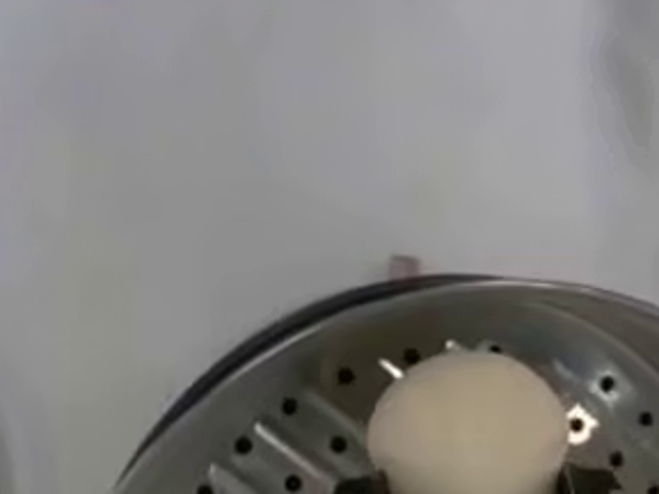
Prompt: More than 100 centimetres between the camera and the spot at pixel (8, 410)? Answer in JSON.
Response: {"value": false}

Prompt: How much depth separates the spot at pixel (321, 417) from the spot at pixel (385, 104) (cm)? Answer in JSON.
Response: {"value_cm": 16.2}

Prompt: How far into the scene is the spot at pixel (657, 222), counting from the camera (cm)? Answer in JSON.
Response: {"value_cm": 47.0}

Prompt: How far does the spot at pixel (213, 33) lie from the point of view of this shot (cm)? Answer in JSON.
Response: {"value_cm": 45.2}

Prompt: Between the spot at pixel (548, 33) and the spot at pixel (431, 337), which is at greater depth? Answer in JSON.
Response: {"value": "spot at pixel (548, 33)"}

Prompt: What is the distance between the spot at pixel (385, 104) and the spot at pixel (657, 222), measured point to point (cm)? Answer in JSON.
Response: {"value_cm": 19.1}

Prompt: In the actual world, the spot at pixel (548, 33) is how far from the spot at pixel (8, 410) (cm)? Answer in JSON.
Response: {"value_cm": 38.2}

